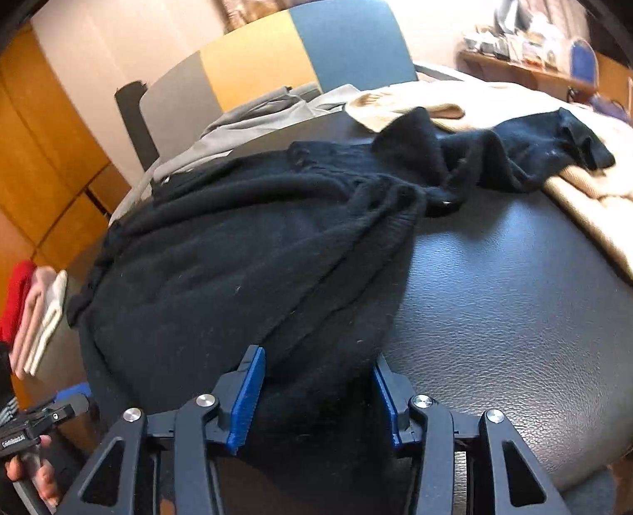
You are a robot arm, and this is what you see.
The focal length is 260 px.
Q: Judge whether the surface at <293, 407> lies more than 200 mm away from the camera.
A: no
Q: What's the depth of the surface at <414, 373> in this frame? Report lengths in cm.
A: 11.6 cm
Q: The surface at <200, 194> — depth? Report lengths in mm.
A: 272 mm
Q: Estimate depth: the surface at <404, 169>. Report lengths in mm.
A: 218 mm
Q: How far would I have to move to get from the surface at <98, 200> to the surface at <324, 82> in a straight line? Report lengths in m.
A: 1.259 m
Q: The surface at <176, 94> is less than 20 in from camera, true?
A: no
